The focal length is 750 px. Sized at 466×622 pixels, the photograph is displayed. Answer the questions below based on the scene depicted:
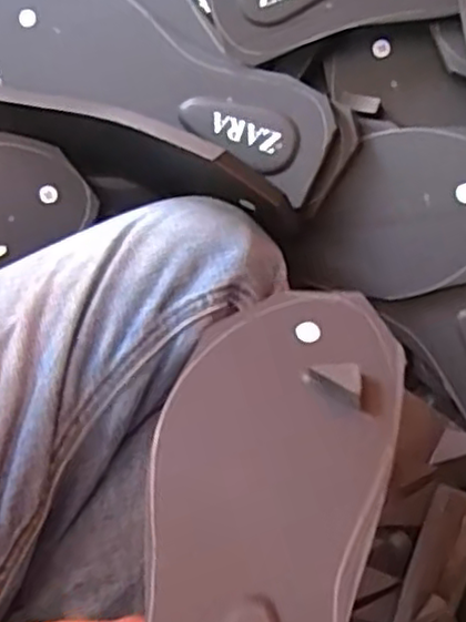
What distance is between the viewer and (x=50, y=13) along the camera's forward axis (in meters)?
0.491

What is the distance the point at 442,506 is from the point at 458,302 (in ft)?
0.389

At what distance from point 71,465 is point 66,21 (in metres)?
0.288

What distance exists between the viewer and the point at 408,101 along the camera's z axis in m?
0.456

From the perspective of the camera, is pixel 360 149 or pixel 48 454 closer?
pixel 48 454

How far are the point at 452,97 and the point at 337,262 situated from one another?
0.124 metres

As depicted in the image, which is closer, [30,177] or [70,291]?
[70,291]

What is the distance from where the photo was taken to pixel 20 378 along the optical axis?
38.9 centimetres

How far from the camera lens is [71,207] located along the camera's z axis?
0.482m

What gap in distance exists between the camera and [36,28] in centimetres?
49.9

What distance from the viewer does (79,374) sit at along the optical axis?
0.386 meters

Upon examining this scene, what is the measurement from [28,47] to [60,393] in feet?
0.848

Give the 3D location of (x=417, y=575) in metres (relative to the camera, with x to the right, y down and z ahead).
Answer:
(0.101, 0.144, 0.412)

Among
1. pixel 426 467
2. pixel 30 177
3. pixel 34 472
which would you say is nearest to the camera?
pixel 34 472

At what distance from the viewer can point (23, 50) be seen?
20.11 inches

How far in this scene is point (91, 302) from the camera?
394 mm

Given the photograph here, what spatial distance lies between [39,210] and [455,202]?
0.260m

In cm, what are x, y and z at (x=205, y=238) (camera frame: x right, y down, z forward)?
(-1.4, -3.9, 40.1)

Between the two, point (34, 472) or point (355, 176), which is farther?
point (355, 176)

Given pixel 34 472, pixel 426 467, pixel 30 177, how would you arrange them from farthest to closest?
pixel 30 177
pixel 426 467
pixel 34 472

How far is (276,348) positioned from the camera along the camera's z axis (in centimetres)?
36.3

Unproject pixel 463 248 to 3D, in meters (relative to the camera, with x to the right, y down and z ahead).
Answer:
(0.135, -0.037, 0.427)

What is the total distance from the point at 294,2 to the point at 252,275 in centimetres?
17.2
